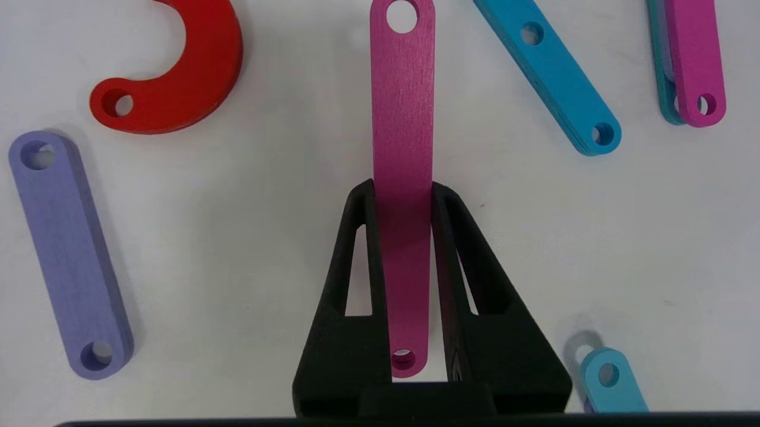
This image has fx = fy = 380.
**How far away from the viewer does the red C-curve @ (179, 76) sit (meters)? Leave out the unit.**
0.134

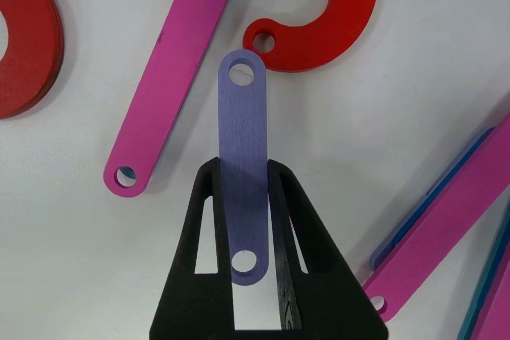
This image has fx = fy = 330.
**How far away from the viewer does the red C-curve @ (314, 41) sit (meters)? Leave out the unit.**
0.138

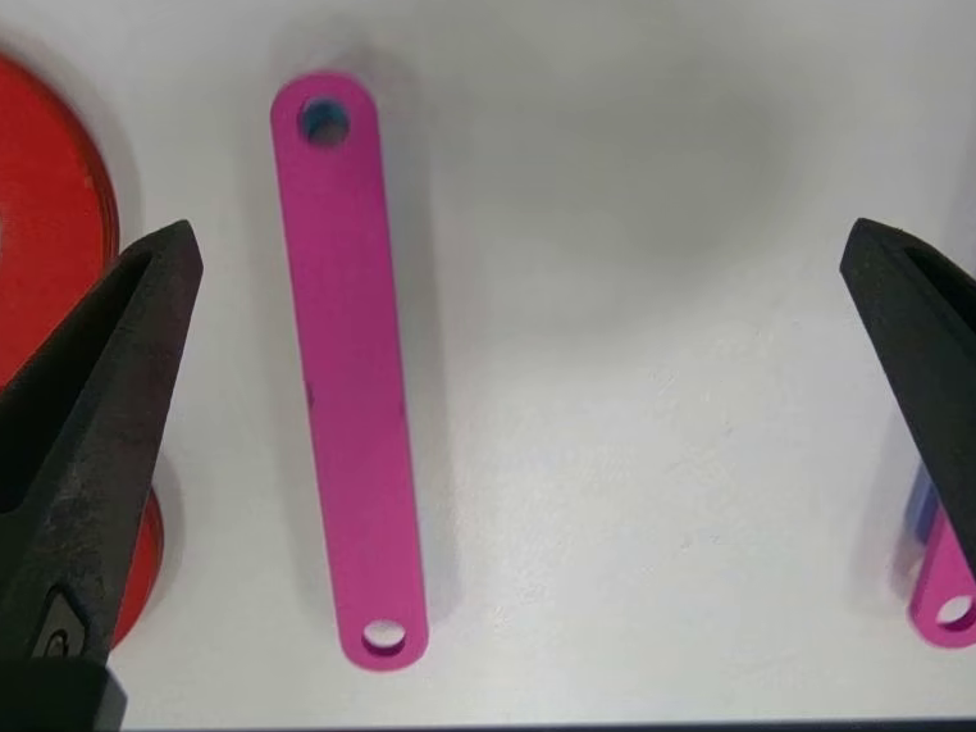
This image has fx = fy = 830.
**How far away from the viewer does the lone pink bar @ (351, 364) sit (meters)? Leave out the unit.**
0.163

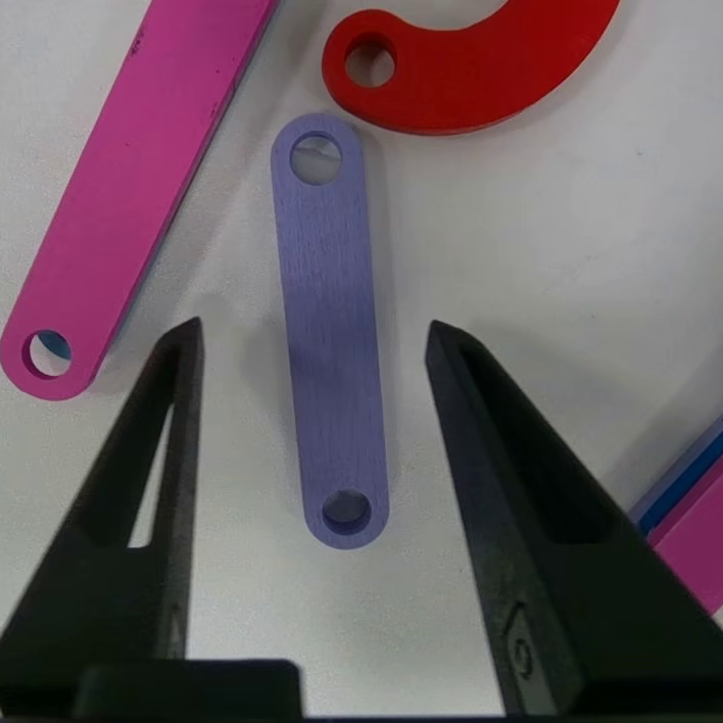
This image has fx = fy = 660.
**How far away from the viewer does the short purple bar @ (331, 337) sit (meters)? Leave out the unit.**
0.130

